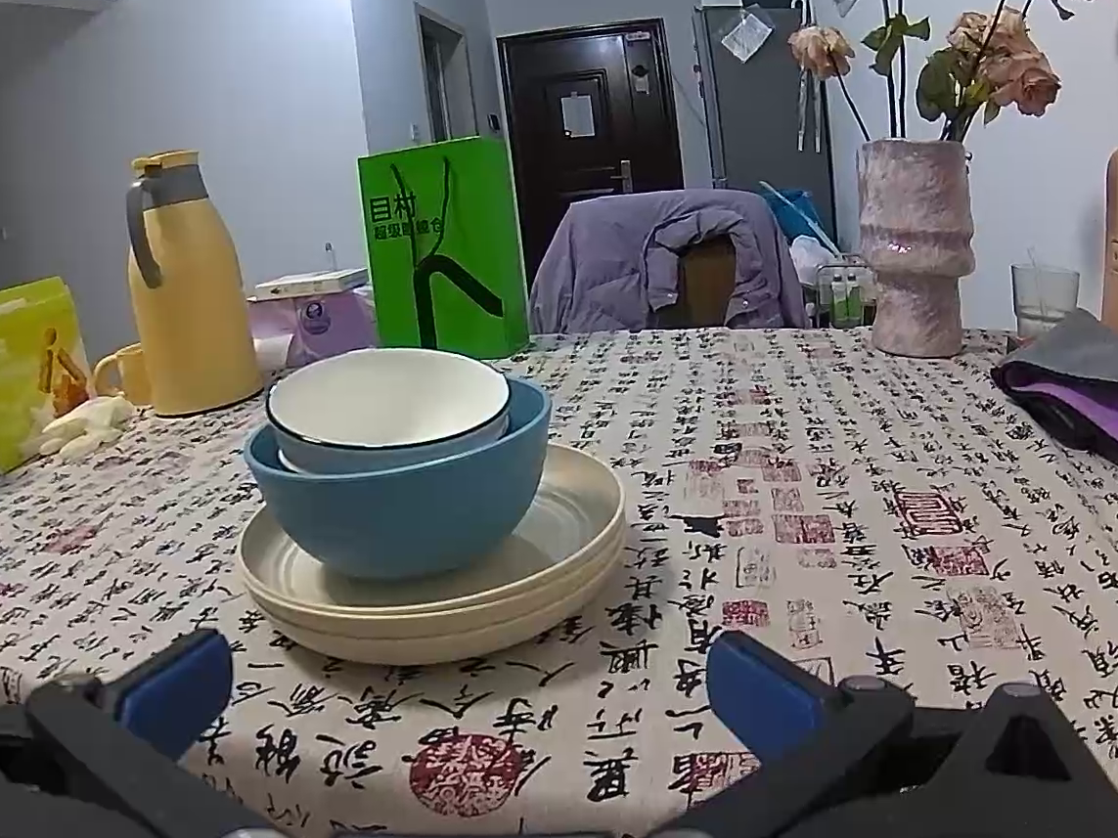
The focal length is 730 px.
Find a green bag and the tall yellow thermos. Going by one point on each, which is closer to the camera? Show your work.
Green bag: pixel (446, 243), depth ≈ 85.0 cm
Tall yellow thermos: pixel (187, 297), depth ≈ 77.0 cm
Compare the depths: 77.0 < 85.0
Answer: tall yellow thermos
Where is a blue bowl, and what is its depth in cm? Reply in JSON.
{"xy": [402, 507], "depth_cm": 28.7}
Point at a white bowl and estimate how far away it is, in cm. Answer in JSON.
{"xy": [387, 410], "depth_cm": 35.5}
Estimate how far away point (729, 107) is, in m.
2.830
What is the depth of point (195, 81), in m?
3.009
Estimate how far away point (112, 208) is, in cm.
338.0
